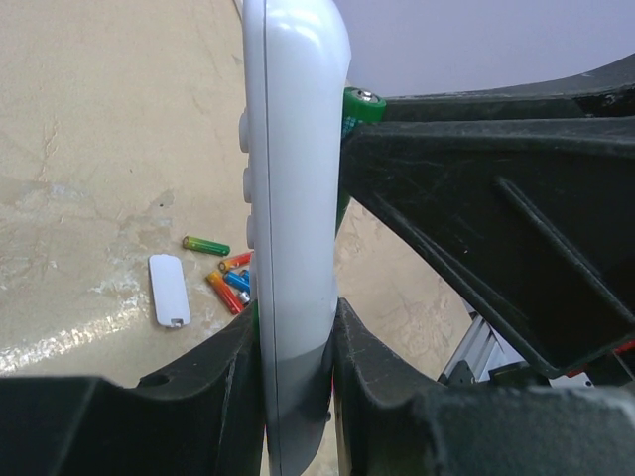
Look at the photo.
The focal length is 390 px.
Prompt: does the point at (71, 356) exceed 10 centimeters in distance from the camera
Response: Yep.

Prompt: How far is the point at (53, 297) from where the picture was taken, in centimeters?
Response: 24.5 centimeters.

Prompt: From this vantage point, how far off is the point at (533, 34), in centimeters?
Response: Roughly 65.7 centimeters.

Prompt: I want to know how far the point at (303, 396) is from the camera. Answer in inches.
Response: The camera is 4.3 inches from the point at (303, 396).

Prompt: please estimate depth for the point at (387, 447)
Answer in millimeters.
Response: Estimated at 42 millimeters.

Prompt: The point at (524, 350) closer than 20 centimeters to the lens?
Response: Yep.

